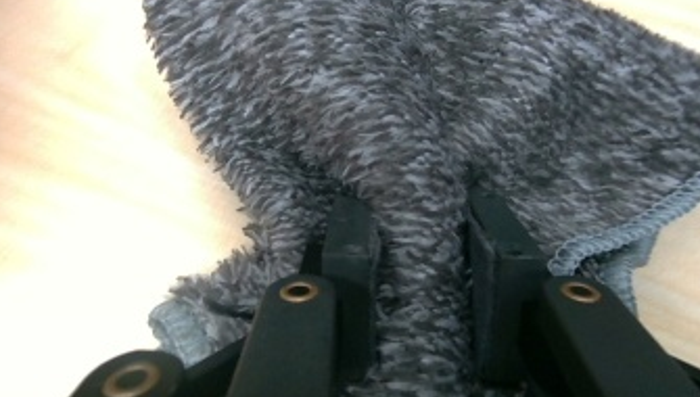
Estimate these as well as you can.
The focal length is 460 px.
* **depth of pixel (619, 352) (cm):** 5.4
* **depth of the grey cloth at (435, 97) (cm):** 9.4
* **depth of pixel (272, 147) (cm):** 9.2
* **depth of pixel (646, 232) (cm):** 8.3
* **depth of pixel (126, 195) (cm):** 12.1
* **depth of pixel (479, 145) (cm):** 9.4
